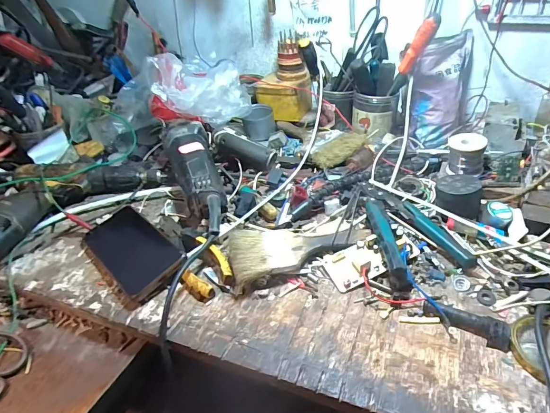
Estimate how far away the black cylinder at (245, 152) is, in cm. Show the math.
Opposite edges: (213, 136), (275, 165)
Real span across the view ≈ 11.7 cm
Span in the image = √((275 - 213)² + (165 - 136)²) = 68 px
Focal length ≈ 350 px
Depth = focal length · real span / span in the image = 350 · 11.7 / 68 = 60.2 cm
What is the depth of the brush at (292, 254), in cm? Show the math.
Opposite edges: (234, 286), (369, 233)
Real span across the view ≈ 18.3 cm
Span in the image = √((369 - 234)² + (286 - 233)²) = 145 px
Depth = focal length · real span / span in the image = 350 · 18.3 / 145 = 44.2 cm
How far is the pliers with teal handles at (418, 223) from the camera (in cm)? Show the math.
Opposite edges: (365, 183), (404, 292)
Real span across the view ≈ 15.0 cm
Span in the image = √((404 - 365)² + (292 - 183)²) = 116 px
Depth = focal length · real span / span in the image = 350 · 15.0 / 116 = 45.3 cm
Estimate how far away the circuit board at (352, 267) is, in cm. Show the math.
Opposite edges: (328, 277), (381, 252)
Real span across the view ≈ 7.0 cm
Span in the image = √((381 - 328)² + (277 - 252)²) = 59 px
Depth = focal length · real span / span in the image = 350 · 7.0 / 59 = 41.5 cm
